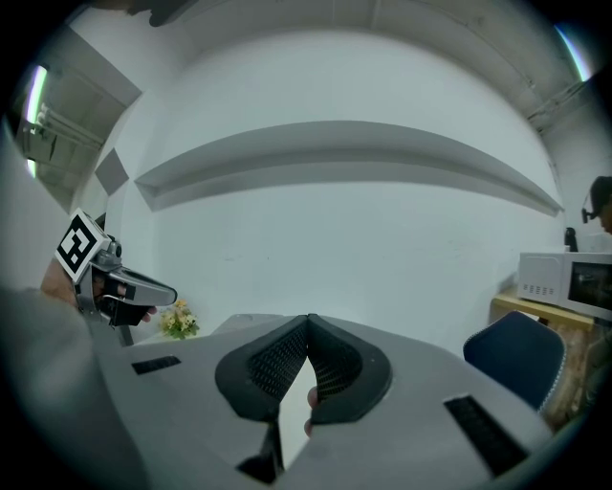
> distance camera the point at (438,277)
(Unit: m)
0.481
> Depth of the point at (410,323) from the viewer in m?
0.484
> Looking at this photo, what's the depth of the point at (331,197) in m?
0.522
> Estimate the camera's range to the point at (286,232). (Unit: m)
0.531
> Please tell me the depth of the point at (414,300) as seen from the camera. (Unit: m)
0.487
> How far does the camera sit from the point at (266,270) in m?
0.533
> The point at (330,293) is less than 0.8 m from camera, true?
Yes.
